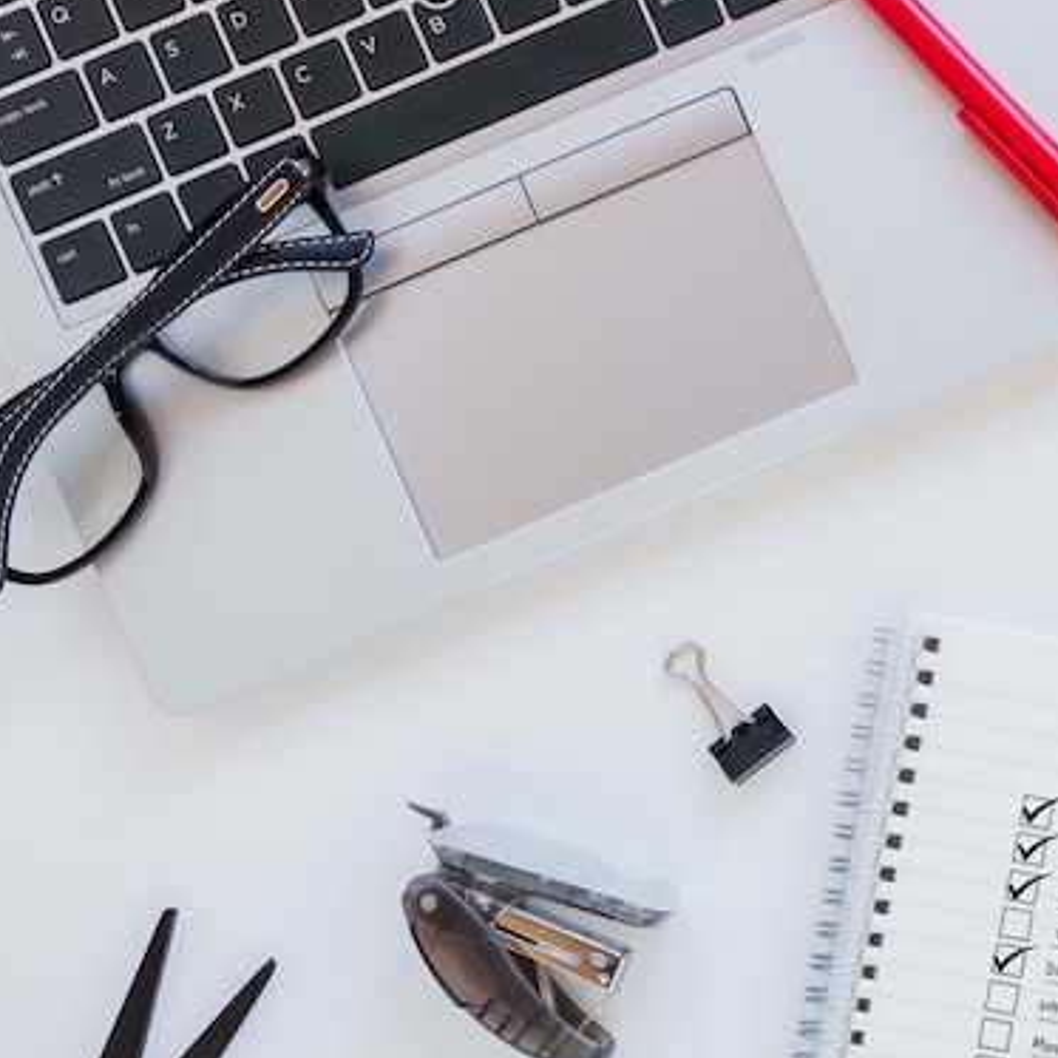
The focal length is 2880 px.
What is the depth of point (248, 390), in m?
0.707
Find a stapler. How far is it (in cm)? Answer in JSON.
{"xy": [529, 937], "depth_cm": 72.1}
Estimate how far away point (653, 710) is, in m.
0.741
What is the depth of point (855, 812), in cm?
74.0
